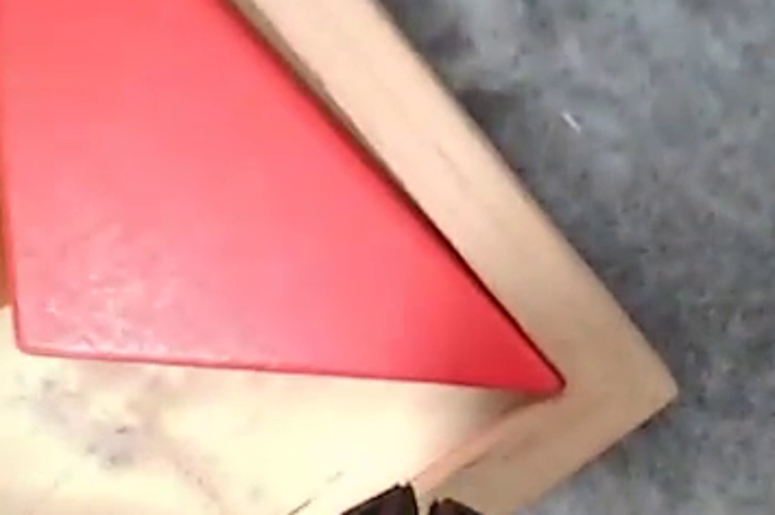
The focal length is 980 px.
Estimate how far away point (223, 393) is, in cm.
13.5
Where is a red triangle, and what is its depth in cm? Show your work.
Position in the image: (193, 217)
Edge pixels: (18, 339), (299, 83)
Size in pixels = √((299 − 18)² + (339 − 83)²) = 380 px
Real size ≈ 4.8 cm
Depth = focal length × real size / size in pixels = 980 × 4.8 / 380 = 12.4 cm
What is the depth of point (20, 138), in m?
0.12
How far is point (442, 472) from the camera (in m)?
0.13
